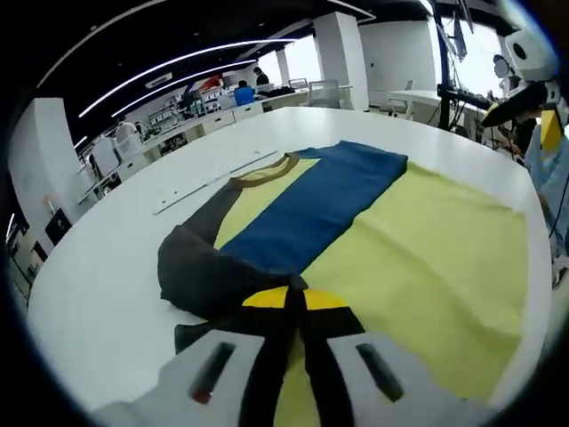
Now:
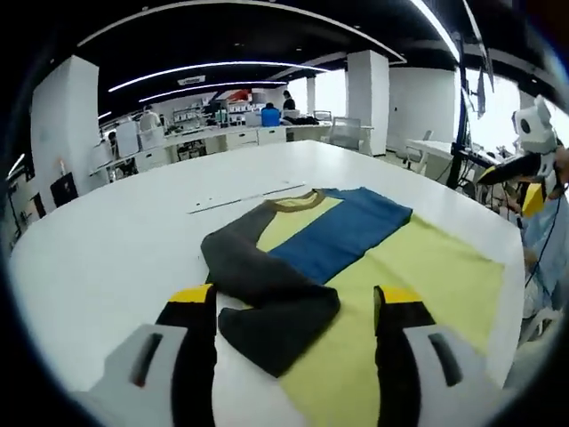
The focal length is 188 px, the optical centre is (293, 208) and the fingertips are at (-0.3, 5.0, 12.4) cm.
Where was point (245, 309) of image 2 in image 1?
[200, 323]
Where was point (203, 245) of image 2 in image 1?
[159, 251]
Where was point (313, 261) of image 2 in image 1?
[284, 244]
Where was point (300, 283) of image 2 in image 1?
[250, 281]
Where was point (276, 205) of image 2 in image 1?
[242, 181]
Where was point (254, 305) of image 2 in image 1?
[209, 318]
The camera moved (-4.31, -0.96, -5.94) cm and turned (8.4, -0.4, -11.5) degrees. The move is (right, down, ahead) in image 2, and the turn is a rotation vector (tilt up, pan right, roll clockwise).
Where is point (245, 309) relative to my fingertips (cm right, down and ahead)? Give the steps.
Match in image 1: (200, 323)
Lens distortion: too large to triangulate
Estimated depth ≈ 15.8 cm
Right of the camera ≈ -4.5 cm
Down from the camera ≈ 9.6 cm
Offset = (right, down, depth) - fingertips = (-4.5, 9.6, 15.8) - (-0.3, 5.0, 12.4) = (-4.2, 4.6, 3.4) cm
If I closed now, would that point be between the fingertips? no
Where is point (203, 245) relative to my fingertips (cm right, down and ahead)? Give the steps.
Match in image 1: (159, 251)
Lens distortion: too large to triangulate
Estimated depth ≈ 23.8 cm
Right of the camera ≈ -12.6 cm
Down from the camera ≈ 5.2 cm
Offset = (right, down, depth) - fingertips = (-12.6, 5.2, 23.8) - (-0.3, 5.0, 12.4) = (-12.3, 0.2, 11.4) cm
If I closed now, would that point be between the fingertips? no
